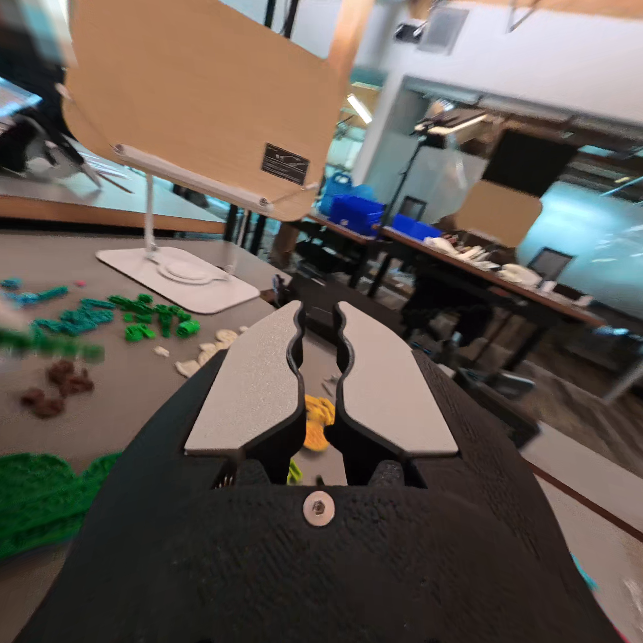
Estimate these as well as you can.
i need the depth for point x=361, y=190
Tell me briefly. The camera is 205.4 centimetres from point x=361, y=190.
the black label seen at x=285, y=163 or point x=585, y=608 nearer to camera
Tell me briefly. Point x=585, y=608 is closer to the camera.
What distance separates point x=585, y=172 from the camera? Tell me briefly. Roughly 287.9 centimetres from the viewpoint.
